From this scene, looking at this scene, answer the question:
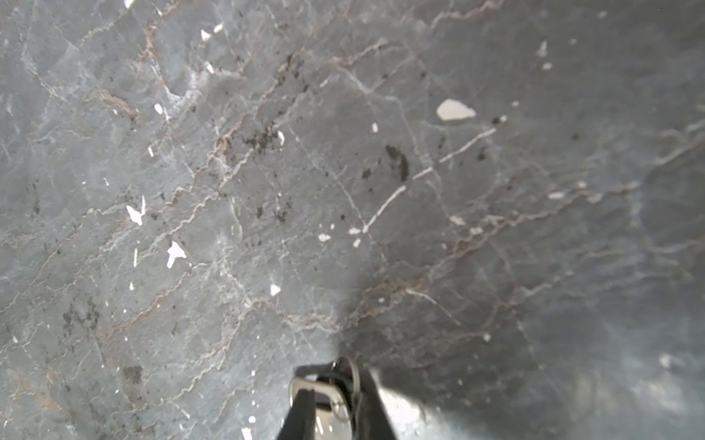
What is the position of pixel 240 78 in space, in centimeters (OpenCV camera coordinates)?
(-3.7, -4.4, 10.5)

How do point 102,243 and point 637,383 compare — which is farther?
point 102,243

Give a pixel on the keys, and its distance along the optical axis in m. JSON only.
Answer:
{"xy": [331, 423], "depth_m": 0.105}

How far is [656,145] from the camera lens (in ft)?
0.248

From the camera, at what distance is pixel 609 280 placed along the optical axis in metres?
0.082

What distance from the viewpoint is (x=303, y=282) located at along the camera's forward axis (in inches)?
4.26

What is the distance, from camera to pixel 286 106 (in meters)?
0.101

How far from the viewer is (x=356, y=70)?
93mm

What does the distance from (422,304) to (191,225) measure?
0.088 m

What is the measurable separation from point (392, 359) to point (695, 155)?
8.6 cm

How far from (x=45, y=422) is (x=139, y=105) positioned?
0.602 ft

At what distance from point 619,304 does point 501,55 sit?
63 millimetres

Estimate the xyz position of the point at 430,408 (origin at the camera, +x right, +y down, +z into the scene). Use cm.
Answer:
(2.3, 5.4, 10.0)

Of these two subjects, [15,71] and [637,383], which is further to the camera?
[15,71]

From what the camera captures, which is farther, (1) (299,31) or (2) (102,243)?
(2) (102,243)

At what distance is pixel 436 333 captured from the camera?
0.096m

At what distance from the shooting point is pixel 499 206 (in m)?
0.087

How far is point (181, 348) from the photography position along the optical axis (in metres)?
0.131
